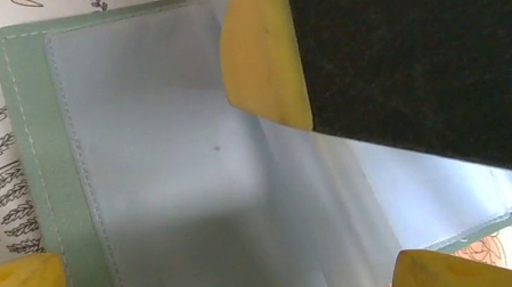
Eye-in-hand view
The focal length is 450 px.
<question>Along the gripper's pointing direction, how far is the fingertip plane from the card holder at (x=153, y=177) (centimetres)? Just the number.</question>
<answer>3</answer>
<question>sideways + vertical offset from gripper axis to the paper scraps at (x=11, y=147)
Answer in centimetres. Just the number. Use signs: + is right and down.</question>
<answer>Not in view</answer>
